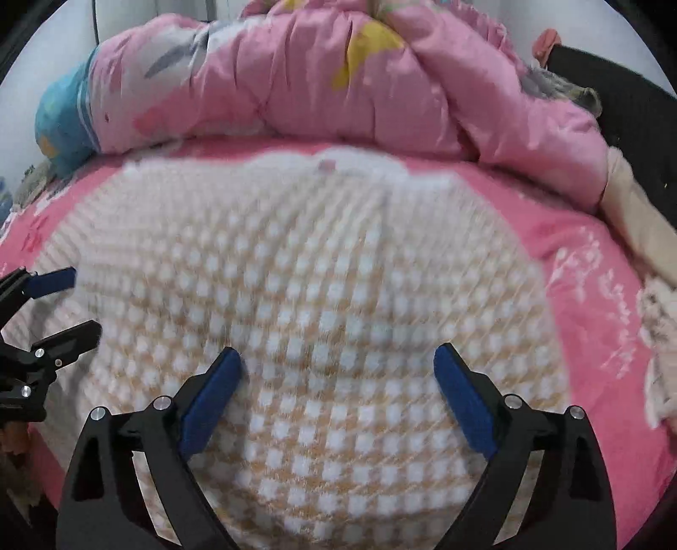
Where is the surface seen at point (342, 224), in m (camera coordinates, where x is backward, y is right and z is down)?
(-0.146, 0.004, -0.031)

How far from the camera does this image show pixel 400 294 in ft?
0.410

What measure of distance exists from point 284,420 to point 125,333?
9.0 centimetres

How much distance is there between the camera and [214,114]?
28.8 cm

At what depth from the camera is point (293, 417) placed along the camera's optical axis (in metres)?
0.094

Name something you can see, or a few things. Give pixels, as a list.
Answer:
- bed (593,270)

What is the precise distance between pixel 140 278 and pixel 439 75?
353 millimetres

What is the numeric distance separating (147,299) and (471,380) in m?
0.150

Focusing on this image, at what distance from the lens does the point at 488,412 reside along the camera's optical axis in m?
0.062

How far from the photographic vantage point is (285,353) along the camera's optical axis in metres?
0.108

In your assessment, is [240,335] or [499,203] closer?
[240,335]

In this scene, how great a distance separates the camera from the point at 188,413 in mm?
63

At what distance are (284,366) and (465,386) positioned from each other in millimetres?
73

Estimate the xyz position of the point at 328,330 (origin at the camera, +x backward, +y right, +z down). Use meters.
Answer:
(-0.112, -0.003, 0.022)

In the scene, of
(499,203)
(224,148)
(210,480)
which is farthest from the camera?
(224,148)

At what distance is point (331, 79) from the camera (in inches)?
9.58

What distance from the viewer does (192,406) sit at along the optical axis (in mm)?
66

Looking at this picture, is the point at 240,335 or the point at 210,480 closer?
the point at 210,480
